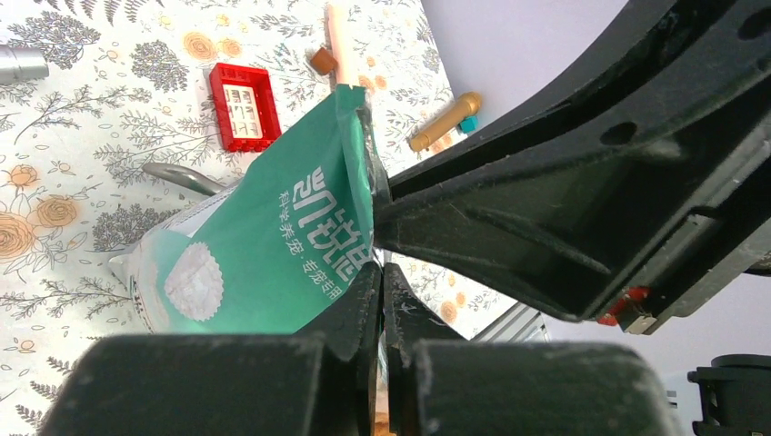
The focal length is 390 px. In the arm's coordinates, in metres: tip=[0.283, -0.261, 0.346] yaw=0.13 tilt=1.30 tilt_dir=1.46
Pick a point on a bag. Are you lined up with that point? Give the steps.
Bag: at (247, 263)
Where the gripper would land, going straight down: (381, 271)
Offset right in the picture: about -0.029 m
Offset up in the picture: about 0.009 m
Picture right, in the arm's axes = (cos(yaw), sin(yaw)) = (cos(0.13), sin(0.13)) = (0.992, 0.130)
Picture up, in the arm's axes = (-sin(yaw), cos(yaw)) = (-0.130, 0.992)
Move = offset right * picture right + offset up * picture up = -0.029 * (0.992, 0.130) + 0.009 * (-0.130, 0.992) = (-0.030, 0.005) m
Goal = tip + move = (0.283, -0.261) + (-0.030, 0.005) = (0.253, -0.256) m
Length of the move = sqrt((-0.030)^2 + 0.005^2) = 0.030 m
Lined up (within 0.02 m)? 0.030 >= 0.02, so no
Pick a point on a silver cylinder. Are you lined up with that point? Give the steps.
Silver cylinder: at (23, 61)
Where the gripper would land, going straight down: (381, 271)
Offset right in the picture: about -0.157 m
Offset up in the picture: about 0.212 m
Picture right, in the arm's axes = (cos(yaw), sin(yaw)) = (cos(0.13), sin(0.13)) = (0.992, 0.130)
Picture up, in the arm's axes = (-sin(yaw), cos(yaw)) = (-0.130, 0.992)
Move = offset right * picture right + offset up * picture up = -0.157 * (0.992, 0.130) + 0.212 * (-0.130, 0.992) = (-0.183, 0.190) m
Goal = tip + move = (0.283, -0.261) + (-0.183, 0.190) = (0.100, -0.071) m
Length of the move = sqrt((-0.183)^2 + 0.190^2) = 0.264 m
Lined up (within 0.02 m)? 0.264 >= 0.02, so no
